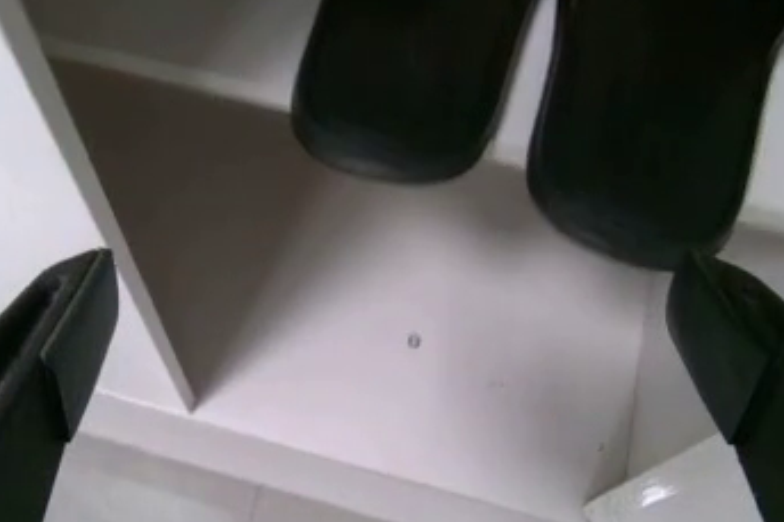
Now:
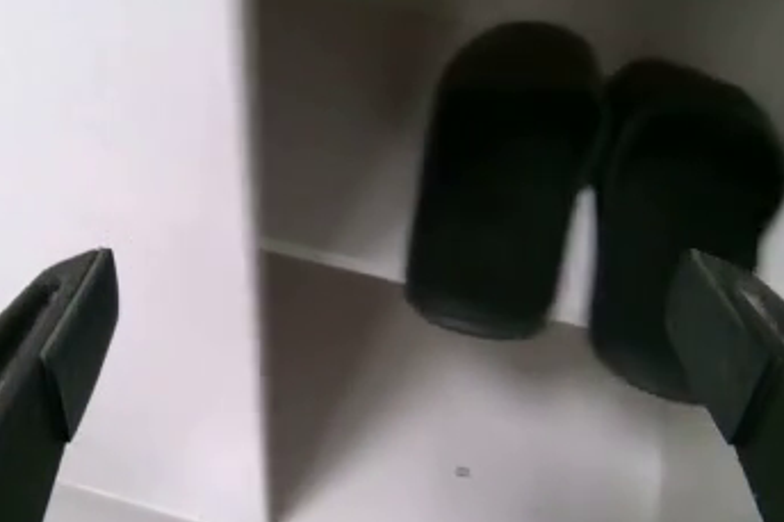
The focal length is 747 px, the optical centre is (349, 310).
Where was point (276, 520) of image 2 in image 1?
[199, 395]
